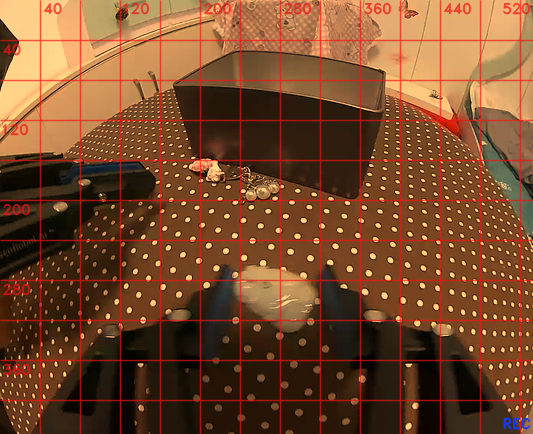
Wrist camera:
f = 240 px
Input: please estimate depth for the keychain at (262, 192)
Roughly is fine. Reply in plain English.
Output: 0.16 m or so.
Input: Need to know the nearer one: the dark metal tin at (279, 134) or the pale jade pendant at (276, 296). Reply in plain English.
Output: The pale jade pendant.
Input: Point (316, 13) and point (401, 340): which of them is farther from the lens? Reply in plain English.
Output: Point (316, 13) is the more distant one.
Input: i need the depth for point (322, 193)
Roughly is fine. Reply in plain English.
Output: 0.16 m or so.
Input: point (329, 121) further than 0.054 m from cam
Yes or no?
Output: yes
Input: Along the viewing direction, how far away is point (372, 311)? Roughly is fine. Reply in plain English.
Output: Around 0.08 m.
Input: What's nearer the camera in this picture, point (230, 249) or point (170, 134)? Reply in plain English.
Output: Looks like point (230, 249).
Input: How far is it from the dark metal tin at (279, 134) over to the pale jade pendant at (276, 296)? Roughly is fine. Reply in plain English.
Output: 0.09 m or so.
